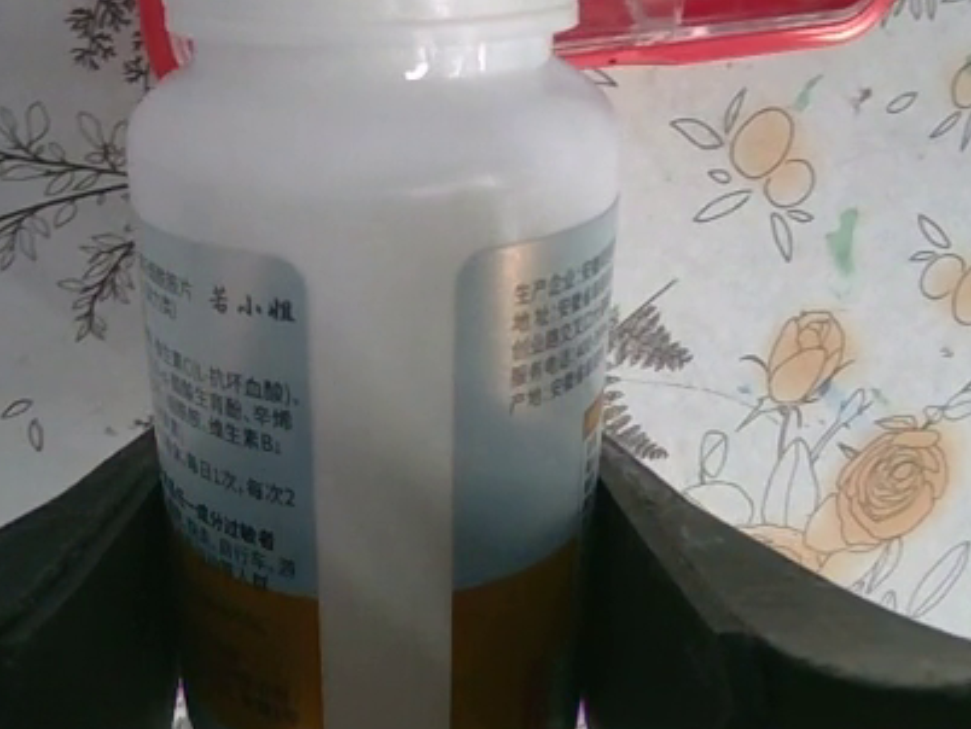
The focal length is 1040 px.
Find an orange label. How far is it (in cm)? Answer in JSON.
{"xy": [252, 628], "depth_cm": 10.3}
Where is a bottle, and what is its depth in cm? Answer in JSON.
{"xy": [373, 146], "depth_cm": 8.4}
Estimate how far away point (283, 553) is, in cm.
9.8
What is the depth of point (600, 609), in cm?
11.6
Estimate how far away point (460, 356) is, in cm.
9.1
